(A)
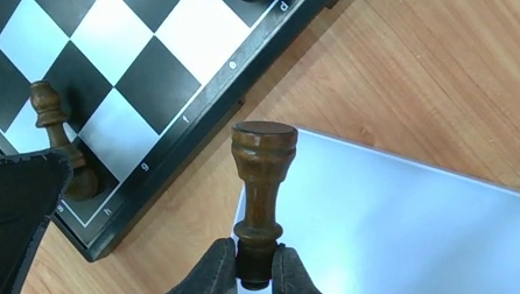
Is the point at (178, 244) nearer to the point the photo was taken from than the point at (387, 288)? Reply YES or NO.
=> NO
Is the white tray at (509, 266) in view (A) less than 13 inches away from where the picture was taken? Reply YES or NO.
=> YES
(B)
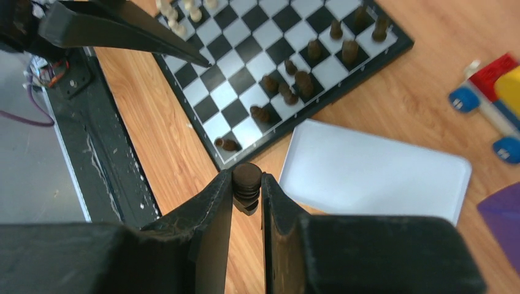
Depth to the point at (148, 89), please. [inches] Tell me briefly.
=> It's about 16.7 inches away.
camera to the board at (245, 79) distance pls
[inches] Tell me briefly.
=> 13.9 inches, roughly.
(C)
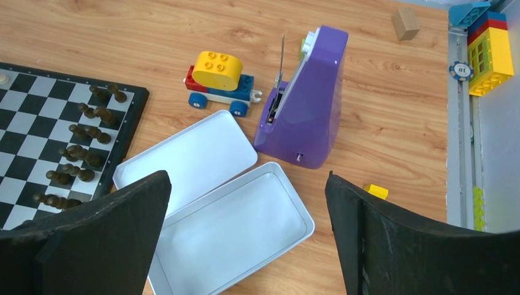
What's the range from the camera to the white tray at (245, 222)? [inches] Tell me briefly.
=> Estimated at 13.9 inches.
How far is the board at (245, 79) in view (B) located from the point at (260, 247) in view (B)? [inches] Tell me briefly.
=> Just about 8.7 inches.
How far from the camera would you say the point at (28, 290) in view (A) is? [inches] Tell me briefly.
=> The point at (28, 290) in view (A) sits about 11.3 inches away.
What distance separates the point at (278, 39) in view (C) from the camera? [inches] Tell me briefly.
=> 18.1 inches.
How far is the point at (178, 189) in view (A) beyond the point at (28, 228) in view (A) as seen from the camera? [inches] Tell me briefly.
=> 2.2 inches, approximately.
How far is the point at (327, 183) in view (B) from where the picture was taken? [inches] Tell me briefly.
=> 12.5 inches.
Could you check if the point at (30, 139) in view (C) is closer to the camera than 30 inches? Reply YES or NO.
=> YES
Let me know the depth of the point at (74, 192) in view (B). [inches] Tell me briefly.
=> 17.4 inches from the camera.
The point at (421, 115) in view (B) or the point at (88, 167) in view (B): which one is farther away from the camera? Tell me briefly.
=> The point at (88, 167) in view (B) is more distant.
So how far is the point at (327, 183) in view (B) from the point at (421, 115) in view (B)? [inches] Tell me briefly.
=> ~5.2 inches
